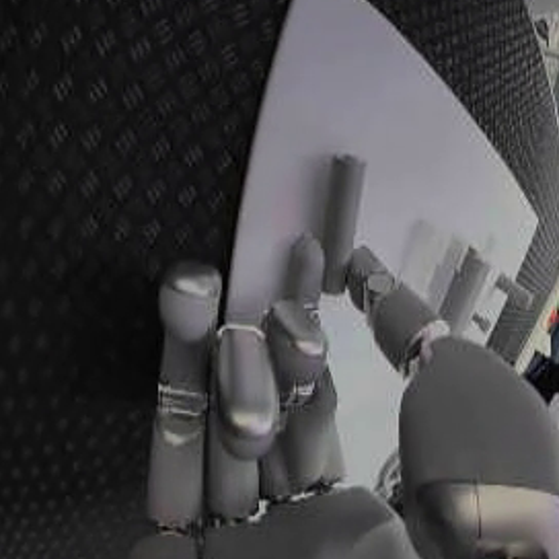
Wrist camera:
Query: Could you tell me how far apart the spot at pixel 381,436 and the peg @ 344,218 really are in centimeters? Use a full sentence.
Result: A string stretched from the spot at pixel 381,436 to the peg @ 344,218 would measure 21.1 cm.
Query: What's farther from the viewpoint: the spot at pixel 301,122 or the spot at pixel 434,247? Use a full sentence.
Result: When the spot at pixel 301,122 and the spot at pixel 434,247 are compared by camera distance, the farther is the spot at pixel 434,247.
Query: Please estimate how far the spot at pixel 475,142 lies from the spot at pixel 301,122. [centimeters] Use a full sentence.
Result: The estimated distance from the spot at pixel 301,122 to the spot at pixel 475,142 is 13.4 cm.
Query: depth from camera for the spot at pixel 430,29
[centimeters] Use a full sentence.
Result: The spot at pixel 430,29 lies at roughly 11.0 cm from the camera.
